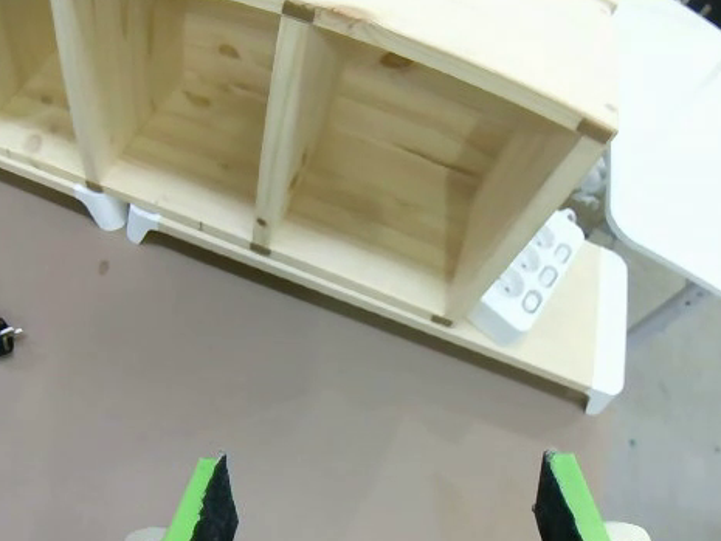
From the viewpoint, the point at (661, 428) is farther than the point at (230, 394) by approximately 1.2 metres.
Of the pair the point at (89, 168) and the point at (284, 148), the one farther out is the point at (89, 168).
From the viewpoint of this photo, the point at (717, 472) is 1.6 metres away.
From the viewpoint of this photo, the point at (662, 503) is 1.5 metres away.
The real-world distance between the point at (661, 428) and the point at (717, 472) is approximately 0.3 metres.
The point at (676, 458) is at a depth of 1.6 metres.
